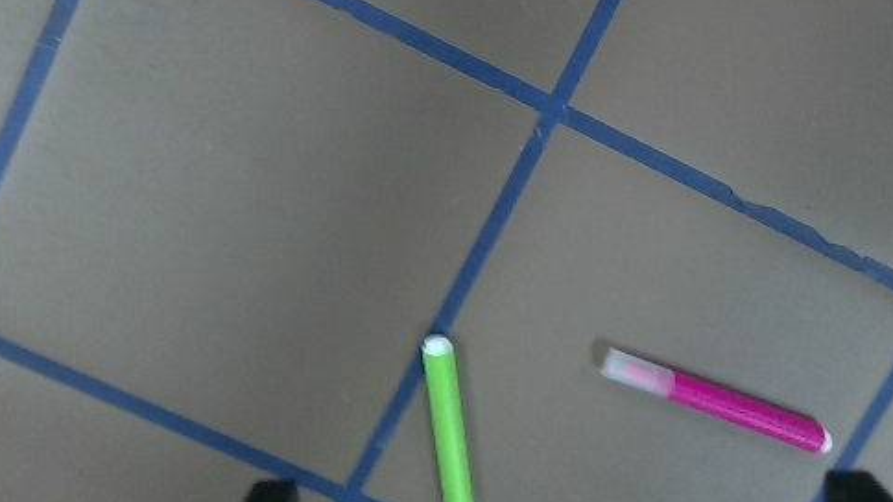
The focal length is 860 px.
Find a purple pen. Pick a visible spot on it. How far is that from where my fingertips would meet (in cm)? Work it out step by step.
Where the fingertips would meet: at (555, 493), depth ≈ 16.0 cm
Purple pen: at (803, 432), depth ≈ 46.1 cm
Forward = object depth - fingertip depth = 46.1 - 16.0 = 30.1 cm
Right of the fingertips ≈ 15.5 cm
Down from the fingertips ≈ 7.6 cm
Total distance = √(forward² + right² + down²) = √(30.1² + 15.5² + 7.6²) = 34.7 cm
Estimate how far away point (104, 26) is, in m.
0.422
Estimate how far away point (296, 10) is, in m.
0.424
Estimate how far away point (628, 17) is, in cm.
43.1
